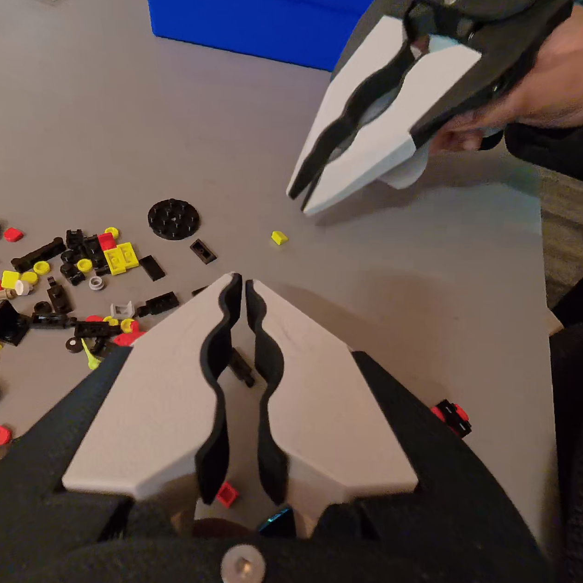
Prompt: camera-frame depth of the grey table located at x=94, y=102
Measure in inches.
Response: 10.9 in.

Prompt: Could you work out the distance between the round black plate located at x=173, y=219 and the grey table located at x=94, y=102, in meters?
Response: 0.133 m.

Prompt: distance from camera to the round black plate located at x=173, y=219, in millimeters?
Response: 232 mm.

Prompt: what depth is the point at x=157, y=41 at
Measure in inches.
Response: 13.5 in.

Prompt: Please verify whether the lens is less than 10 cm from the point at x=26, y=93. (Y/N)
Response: N.

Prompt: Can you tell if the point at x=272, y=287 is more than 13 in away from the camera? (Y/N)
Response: N.

